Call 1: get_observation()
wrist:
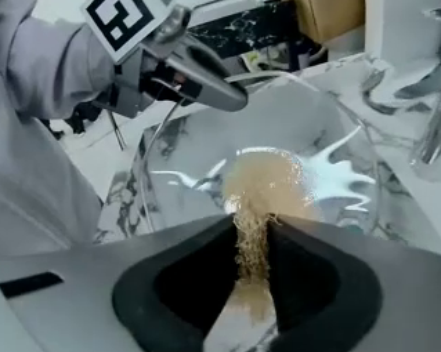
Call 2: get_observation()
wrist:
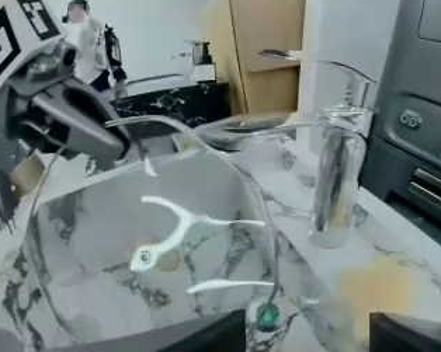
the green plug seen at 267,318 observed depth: 26.2 cm.
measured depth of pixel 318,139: 72.4 cm.
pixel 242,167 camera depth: 38.3 cm.
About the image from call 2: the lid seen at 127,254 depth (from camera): 39.6 cm.
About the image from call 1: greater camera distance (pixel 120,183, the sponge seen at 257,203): Pixel 120,183.
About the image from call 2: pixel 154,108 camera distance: 75.2 cm.
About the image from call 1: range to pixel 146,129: 34.5 cm.
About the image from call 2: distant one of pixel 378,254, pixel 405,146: Pixel 405,146.
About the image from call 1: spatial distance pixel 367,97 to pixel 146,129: 37.4 cm.
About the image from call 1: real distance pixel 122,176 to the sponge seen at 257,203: 22.9 cm.
